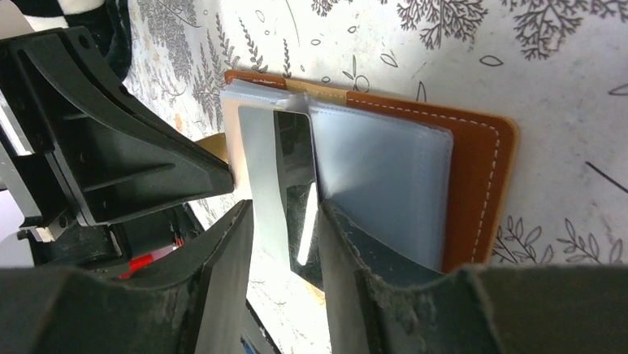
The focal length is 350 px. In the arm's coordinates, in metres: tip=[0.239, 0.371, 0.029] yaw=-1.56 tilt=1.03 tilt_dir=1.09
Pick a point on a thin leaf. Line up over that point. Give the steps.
Thin leaf: pixel (535, 232)
Where the gripper would land: (303, 198)
Gap right in the picture ≈ 0.080 m
Gap up in the picture ≈ 0.026 m (measured in the arm's xy plane; from this camera angle, the point appears below the landing spot)
Picture right, in the arm's axes = (cos(yaw), sin(yaw)) = (cos(-1.56), sin(-1.56)) = (0.011, -1.000)
Picture up, in the arm's axes = (-sin(yaw), cos(yaw)) = (1.000, 0.011)
Move = gap right * picture right + gap up * picture up = 0.080 * (0.011, -1.000) + 0.026 * (1.000, 0.011) = (0.027, -0.080) m
Target = tip + move = (0.239, 0.371) + (0.027, -0.080) = (0.266, 0.291) m
Length of the move = sqrt(0.027^2 + (-0.080)^2) = 0.084 m
Lined up before the move (within 0.02 m)? 0.084 >= 0.02, so no
